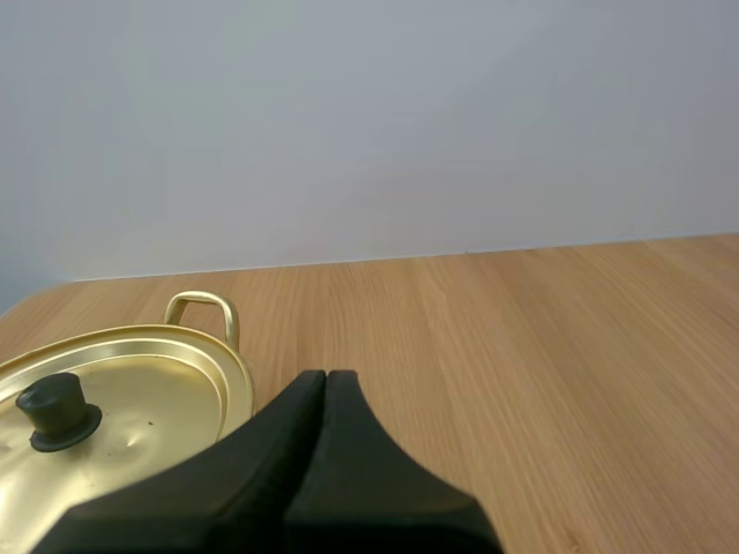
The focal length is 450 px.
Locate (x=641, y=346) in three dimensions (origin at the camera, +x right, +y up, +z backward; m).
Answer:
(0.207, -0.056, -0.349)

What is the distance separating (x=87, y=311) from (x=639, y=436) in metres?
0.484

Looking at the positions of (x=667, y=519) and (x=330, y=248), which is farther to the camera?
(x=330, y=248)

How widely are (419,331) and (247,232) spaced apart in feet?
0.743

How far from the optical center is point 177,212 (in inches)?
18.55

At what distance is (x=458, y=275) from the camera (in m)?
0.465

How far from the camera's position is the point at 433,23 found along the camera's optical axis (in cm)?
39.8

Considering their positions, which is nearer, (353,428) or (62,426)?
(353,428)

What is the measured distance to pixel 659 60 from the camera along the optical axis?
42.4cm

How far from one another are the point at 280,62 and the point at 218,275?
229 mm

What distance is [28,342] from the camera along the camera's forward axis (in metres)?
0.400

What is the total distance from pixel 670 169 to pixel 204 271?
0.523m

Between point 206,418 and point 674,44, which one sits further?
point 674,44

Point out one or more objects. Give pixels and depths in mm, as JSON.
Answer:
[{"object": "pot", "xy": [240, 387], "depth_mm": 225}, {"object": "small knob", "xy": [57, 409], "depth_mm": 193}]

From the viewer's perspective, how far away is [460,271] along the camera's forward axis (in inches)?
18.49

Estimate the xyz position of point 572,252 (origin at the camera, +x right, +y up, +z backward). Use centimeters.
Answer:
(21.5, 2.6, -49.4)

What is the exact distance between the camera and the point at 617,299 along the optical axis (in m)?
0.409

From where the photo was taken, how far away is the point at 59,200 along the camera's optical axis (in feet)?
1.495
